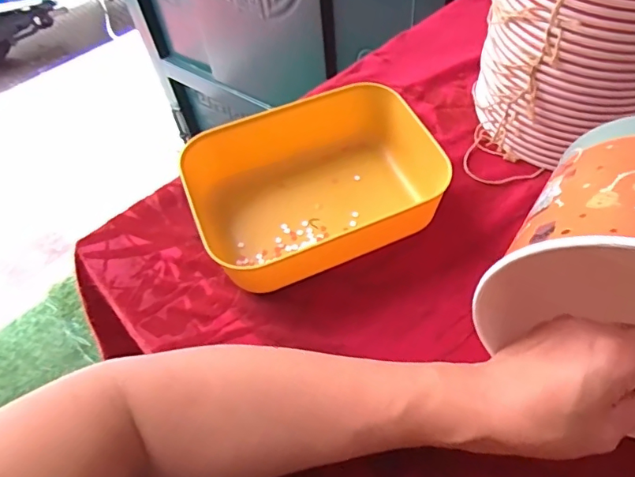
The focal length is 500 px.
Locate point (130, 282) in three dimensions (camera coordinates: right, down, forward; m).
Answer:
(-0.146, 0.034, 0.407)

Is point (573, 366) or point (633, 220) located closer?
point (633, 220)

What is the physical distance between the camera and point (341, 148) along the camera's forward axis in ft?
1.520

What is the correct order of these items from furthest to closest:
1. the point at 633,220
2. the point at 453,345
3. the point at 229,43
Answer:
the point at 229,43, the point at 453,345, the point at 633,220

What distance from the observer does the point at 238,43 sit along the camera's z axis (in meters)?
1.079

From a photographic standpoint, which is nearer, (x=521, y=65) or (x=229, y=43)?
(x=521, y=65)

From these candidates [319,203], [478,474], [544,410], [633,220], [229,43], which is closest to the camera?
[633,220]

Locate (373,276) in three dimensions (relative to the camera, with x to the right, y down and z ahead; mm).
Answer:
(43, 29, 383)

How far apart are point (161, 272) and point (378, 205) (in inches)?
7.28

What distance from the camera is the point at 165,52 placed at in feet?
3.908

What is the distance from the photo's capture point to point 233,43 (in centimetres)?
107.8

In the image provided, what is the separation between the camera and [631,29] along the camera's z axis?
0.326m

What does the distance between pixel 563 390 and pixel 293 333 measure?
18.5 centimetres

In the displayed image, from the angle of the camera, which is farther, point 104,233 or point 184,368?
point 104,233

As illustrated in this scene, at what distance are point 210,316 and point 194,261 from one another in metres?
0.052

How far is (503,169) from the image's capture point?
44.0 centimetres

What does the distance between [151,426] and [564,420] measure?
219 mm

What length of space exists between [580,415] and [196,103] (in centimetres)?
120.1

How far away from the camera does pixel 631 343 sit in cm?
26.0

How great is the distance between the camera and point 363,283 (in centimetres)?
38.0

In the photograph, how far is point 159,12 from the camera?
111.5 centimetres

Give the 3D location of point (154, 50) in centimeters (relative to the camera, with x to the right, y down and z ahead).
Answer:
(-37.6, -43.5, 117.0)
